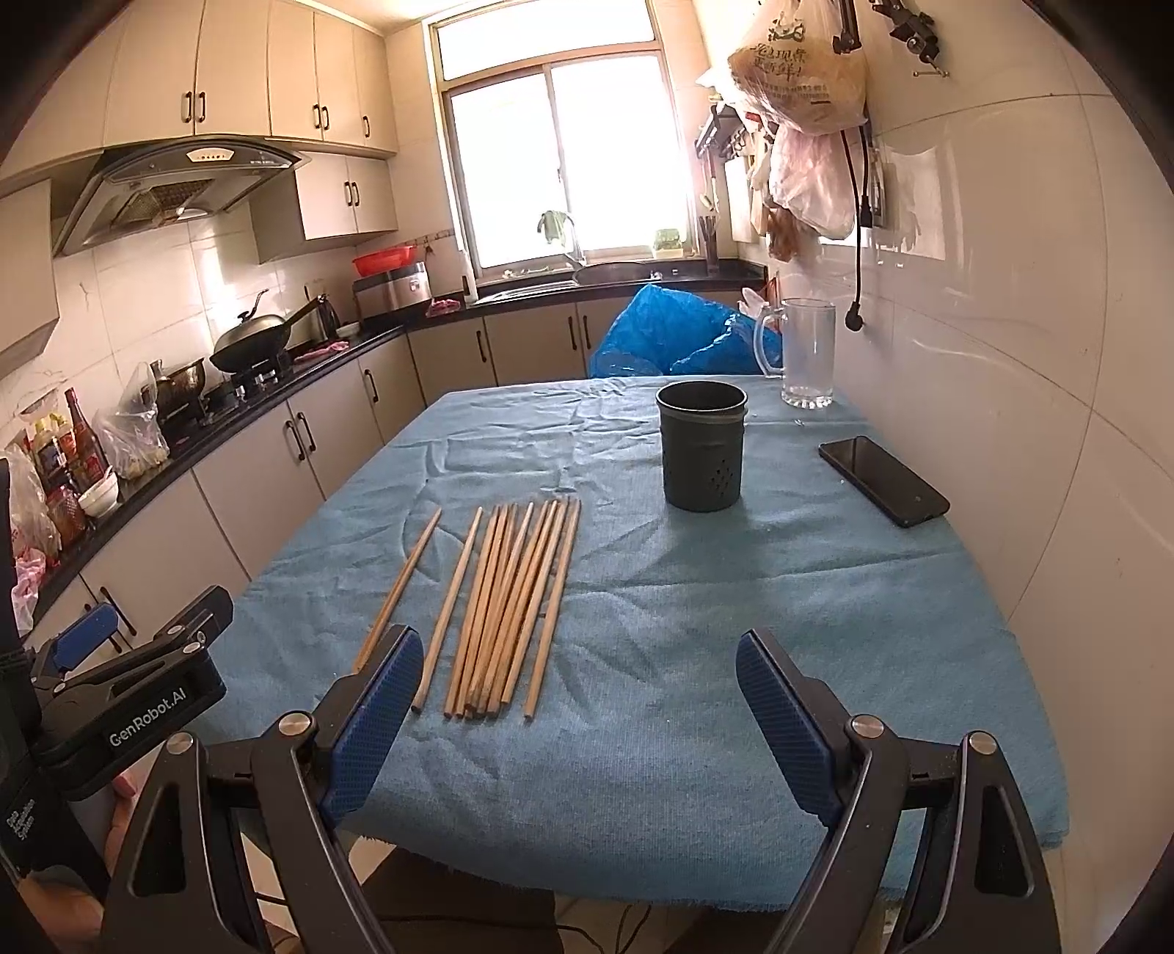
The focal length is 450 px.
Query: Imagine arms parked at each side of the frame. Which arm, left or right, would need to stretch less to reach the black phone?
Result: right
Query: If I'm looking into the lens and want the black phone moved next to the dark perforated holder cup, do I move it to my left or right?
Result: right
